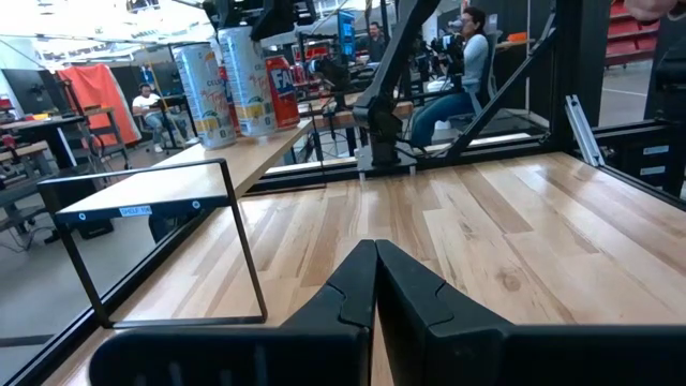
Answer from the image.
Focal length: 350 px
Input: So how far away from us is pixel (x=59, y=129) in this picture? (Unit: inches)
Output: 129.2 in.
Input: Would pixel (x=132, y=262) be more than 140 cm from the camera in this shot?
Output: Yes.
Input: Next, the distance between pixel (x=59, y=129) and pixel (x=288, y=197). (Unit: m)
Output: 3.713 m.
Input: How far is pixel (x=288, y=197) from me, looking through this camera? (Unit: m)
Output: 0.725 m.
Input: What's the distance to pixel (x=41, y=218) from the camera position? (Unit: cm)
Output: 343.1 cm.
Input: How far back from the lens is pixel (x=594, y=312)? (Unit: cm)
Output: 31.0 cm.
